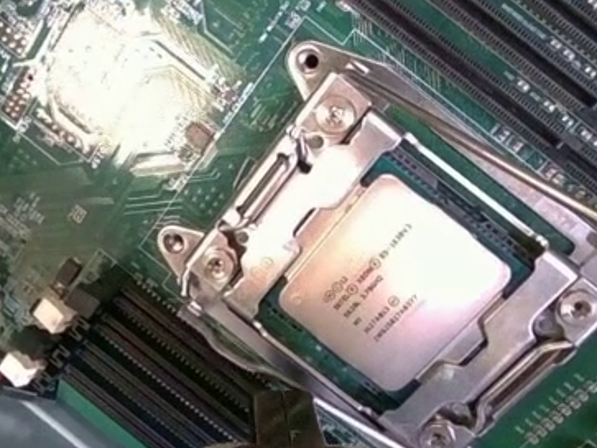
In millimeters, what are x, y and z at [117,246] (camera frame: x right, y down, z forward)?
(-48, 6, 168)

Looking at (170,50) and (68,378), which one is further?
(68,378)

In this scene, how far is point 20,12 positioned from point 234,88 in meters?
0.06

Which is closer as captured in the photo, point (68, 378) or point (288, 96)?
point (288, 96)

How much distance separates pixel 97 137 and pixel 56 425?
3.25 inches

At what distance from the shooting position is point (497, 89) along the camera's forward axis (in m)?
0.14

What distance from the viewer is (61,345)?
0.16m

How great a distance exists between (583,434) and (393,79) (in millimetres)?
97

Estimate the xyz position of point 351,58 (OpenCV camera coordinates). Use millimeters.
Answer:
(11, -37, 148)

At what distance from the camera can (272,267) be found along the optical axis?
0.513 feet

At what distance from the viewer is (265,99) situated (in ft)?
0.50

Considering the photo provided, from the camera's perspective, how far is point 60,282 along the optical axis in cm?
17.2

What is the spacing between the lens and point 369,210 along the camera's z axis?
149mm

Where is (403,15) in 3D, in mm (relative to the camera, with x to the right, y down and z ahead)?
(22, -44, 142)

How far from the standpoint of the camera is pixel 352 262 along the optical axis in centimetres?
15.3

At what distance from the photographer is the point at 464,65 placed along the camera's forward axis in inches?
5.65

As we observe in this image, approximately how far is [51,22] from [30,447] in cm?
11.1

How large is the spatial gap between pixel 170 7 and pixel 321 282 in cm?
7.4

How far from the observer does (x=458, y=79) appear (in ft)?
0.47

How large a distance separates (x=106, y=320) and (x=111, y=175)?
0.127ft
